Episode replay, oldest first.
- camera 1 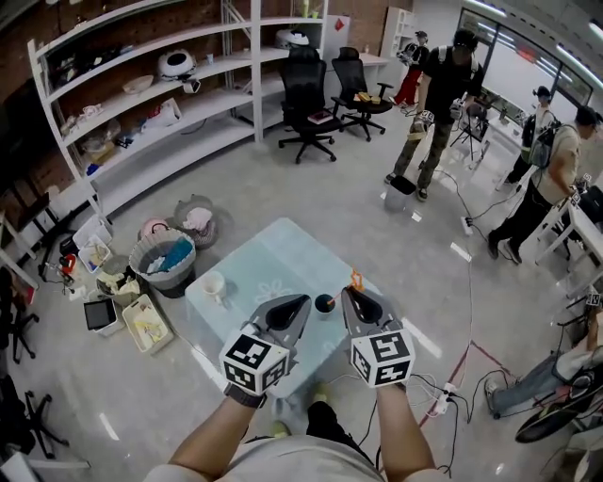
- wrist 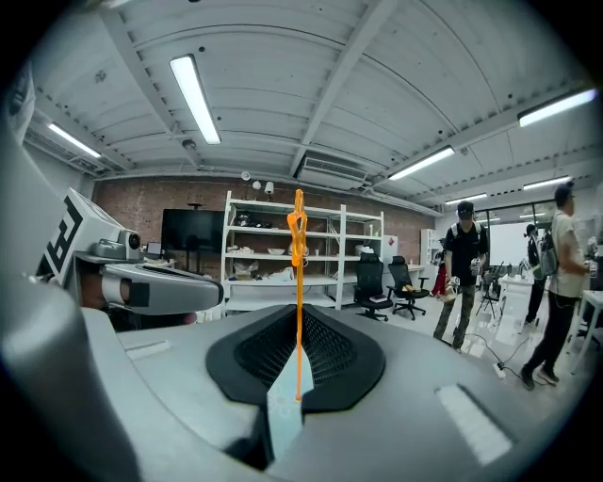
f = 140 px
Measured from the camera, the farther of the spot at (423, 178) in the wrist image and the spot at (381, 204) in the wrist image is the spot at (381, 204) in the wrist image.
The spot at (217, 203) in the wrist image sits 2.5 m from the camera.
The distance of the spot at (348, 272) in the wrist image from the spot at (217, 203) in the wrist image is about 3.0 m.
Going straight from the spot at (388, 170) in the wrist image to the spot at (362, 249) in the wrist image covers 1.7 m.
